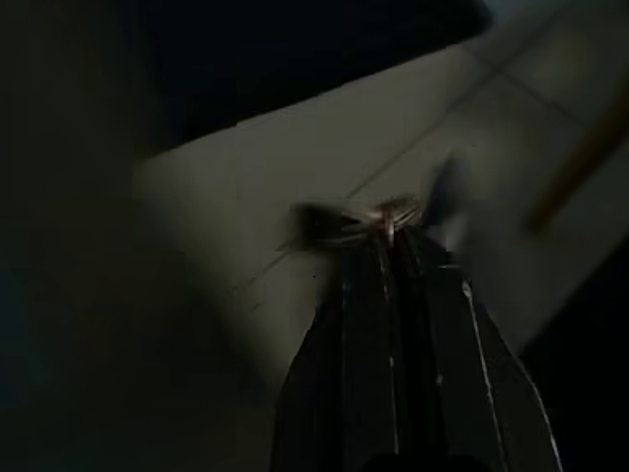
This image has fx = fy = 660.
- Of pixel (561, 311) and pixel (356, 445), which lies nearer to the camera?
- Pixel (356, 445).
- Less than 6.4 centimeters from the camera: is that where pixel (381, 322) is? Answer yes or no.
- No.
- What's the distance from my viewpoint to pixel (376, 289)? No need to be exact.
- ~9 centimeters.
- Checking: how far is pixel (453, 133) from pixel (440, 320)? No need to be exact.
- ~91 centimeters.
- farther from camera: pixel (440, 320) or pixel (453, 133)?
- Pixel (453, 133).
